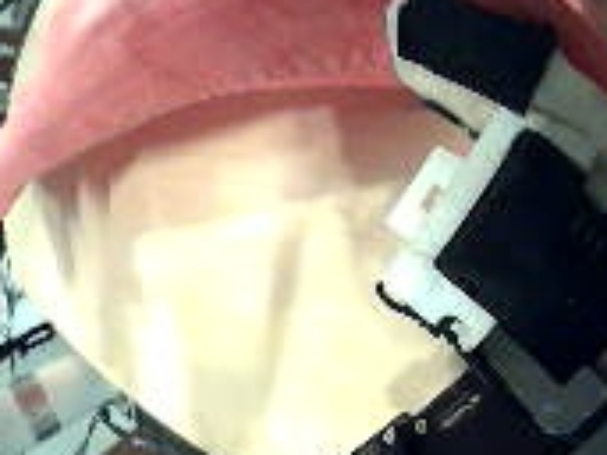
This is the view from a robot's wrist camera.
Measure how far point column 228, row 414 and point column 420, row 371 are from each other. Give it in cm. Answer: Just about 15.0 centimeters.
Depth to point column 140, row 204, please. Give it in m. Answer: 0.182 meters or so.
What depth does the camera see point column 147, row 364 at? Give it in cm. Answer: The camera is 20.6 centimeters from point column 147, row 364.
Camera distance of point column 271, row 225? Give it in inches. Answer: Somewhere near 5.5 inches.
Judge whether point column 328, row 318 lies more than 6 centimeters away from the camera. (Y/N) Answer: Y
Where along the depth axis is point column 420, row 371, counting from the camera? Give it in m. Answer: Depth: 0.114 meters.
